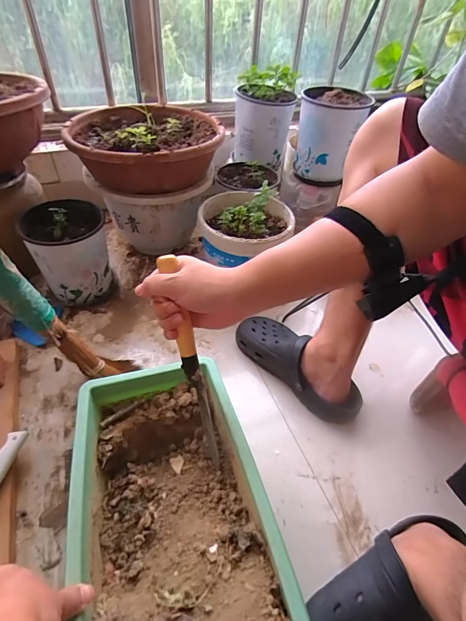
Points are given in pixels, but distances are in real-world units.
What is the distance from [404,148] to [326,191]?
0.410m

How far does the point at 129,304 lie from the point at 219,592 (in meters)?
0.565

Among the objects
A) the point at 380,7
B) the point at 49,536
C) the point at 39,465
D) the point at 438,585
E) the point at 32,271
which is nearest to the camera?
the point at 438,585

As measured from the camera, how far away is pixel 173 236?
85.5cm

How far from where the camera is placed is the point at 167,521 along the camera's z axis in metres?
0.406

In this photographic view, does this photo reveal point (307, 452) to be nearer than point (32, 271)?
Yes

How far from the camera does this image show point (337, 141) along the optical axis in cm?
77.1

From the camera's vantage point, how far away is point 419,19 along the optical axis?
1.000 meters

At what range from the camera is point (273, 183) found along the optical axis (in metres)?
0.853

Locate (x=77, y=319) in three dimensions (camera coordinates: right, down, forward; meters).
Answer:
(-0.332, 0.019, 0.732)

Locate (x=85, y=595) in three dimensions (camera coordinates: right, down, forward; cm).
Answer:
(-13.4, 25.8, 30.9)

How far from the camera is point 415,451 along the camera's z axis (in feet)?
1.854

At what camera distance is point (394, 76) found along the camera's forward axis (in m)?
1.118

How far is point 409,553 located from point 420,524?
0.272 feet

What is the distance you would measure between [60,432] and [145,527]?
24.6cm

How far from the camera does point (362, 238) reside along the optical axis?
1.148ft

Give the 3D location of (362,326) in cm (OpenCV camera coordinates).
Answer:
(20.8, 2.6, 55.0)

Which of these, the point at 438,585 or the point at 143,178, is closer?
the point at 438,585

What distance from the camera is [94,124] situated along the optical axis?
2.611ft

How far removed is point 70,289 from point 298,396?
0.507m

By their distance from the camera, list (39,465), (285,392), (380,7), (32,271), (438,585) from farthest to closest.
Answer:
(380,7) → (32,271) → (285,392) → (39,465) → (438,585)

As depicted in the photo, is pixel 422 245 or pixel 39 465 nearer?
pixel 422 245

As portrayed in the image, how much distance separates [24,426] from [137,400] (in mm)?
231
